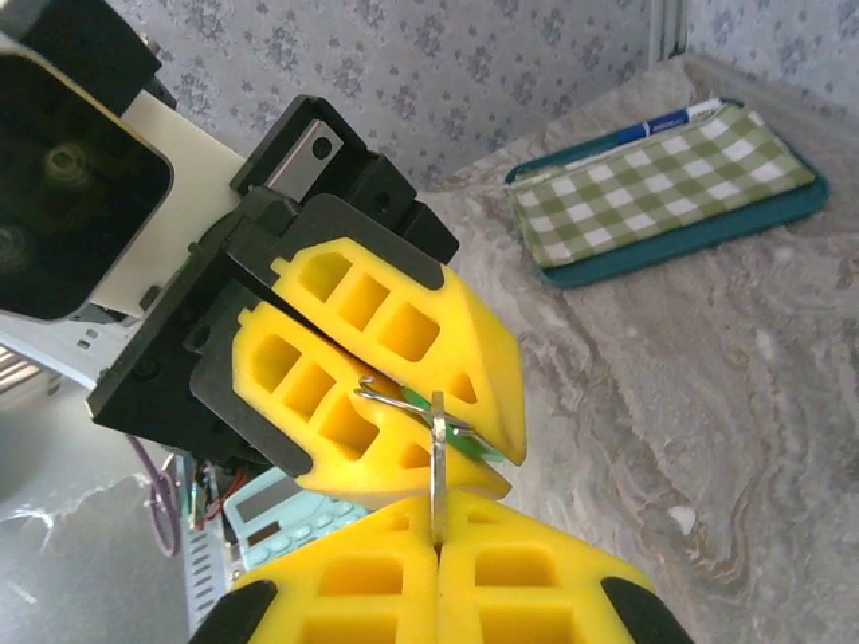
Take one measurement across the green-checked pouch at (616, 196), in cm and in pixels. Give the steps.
True size: about 30.2 cm
Edges: (522, 230), (780, 139)
Size in pixels = sqrt((780 - 522)^2 + (230 - 139)^2) = 274 px
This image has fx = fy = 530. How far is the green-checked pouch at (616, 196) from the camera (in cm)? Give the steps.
Depth = focal length * true size / size in pixels = 530 * 30.2 / 274 = 58.4 cm
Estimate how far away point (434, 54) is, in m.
0.684
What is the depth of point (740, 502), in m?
0.402
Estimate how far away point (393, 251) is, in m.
0.111
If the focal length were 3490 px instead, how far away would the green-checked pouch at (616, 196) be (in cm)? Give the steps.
Depth = focal length * true size / size in pixels = 3490 * 30.2 / 274 = 384.7 cm
